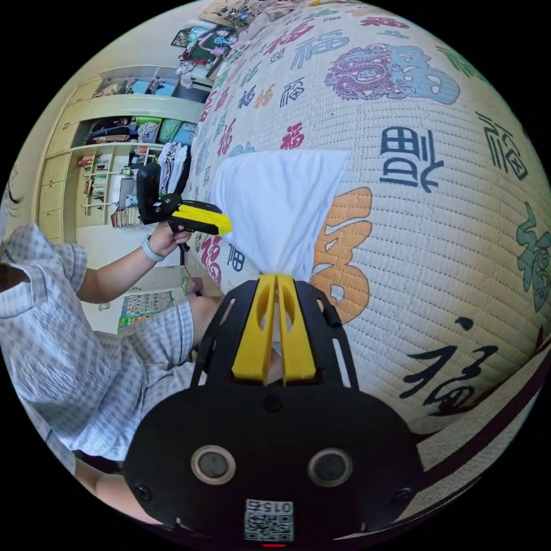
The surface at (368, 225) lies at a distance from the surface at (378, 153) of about 0.07 metres.
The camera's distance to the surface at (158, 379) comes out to 0.27 metres.
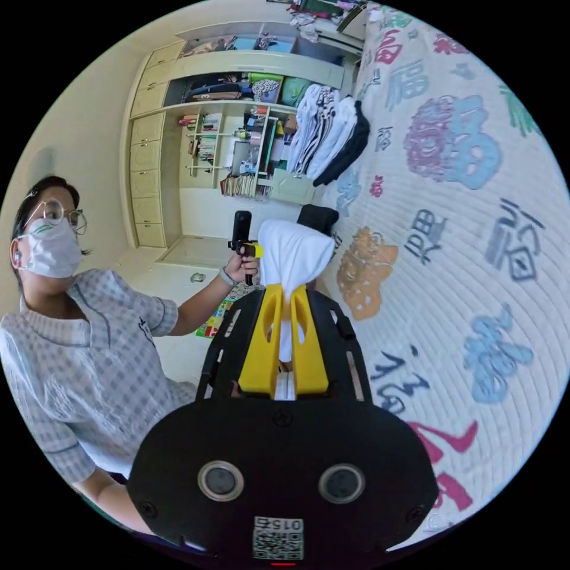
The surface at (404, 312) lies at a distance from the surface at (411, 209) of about 0.17 metres.
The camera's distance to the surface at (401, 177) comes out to 0.22 metres.
